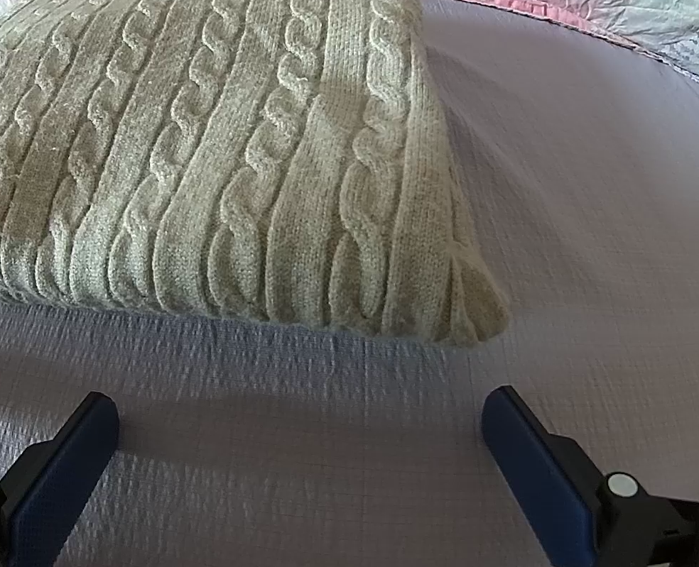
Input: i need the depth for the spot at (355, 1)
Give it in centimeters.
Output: 14.5 centimeters
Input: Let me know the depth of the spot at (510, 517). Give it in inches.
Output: 4.3 inches
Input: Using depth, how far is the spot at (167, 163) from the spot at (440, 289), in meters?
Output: 0.076 meters
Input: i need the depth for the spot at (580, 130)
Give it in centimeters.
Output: 21.4 centimeters
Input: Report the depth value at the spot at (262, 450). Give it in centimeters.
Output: 11.6 centimeters
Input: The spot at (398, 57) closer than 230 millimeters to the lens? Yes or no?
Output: Yes
